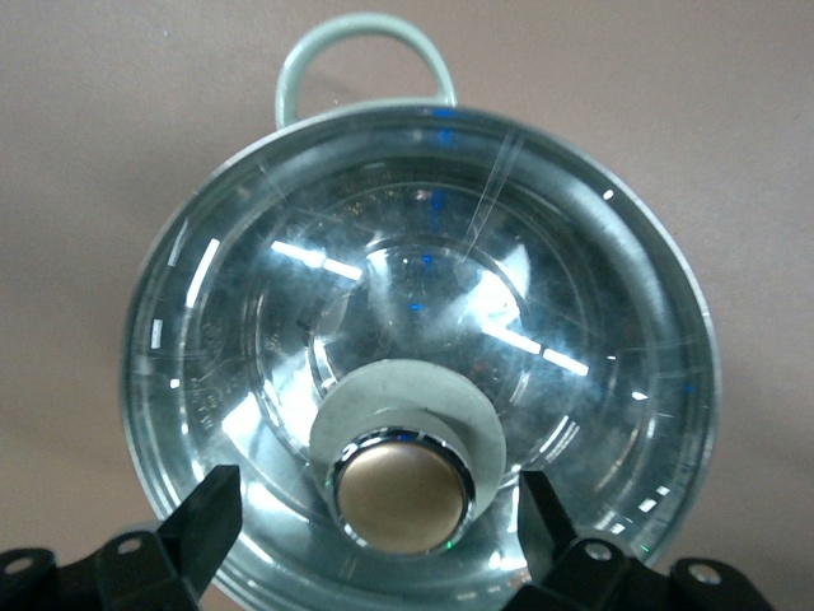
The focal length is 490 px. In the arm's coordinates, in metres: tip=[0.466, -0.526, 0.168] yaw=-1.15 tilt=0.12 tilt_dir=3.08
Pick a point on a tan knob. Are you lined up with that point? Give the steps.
Tan knob: pixel (398, 489)
Where the gripper would land: (380, 497)
Gap right in the image ≈ 0.008 m
Gap up in the image ≈ 0.016 m
Image right, in the arm's axes = (cos(yaw), sin(yaw)) = (cos(-1.15), sin(-1.15)) = (0.408, -0.913)
Image up, in the arm's axes = (-sin(yaw), cos(yaw)) = (0.913, 0.408)
Move = gap right × image right + gap up × image up = 0.008 × (0.408, -0.913) + 0.016 × (0.913, 0.408) = (0.018, -0.001) m
New position = tip + move = (0.466, -0.526) + (0.018, -0.001) = (0.484, -0.527) m
Distance to move = √(0.018² + (-0.001)²) = 0.018 m
Lined up (within 0.02 m)? 0.018 < 0.02, so yes
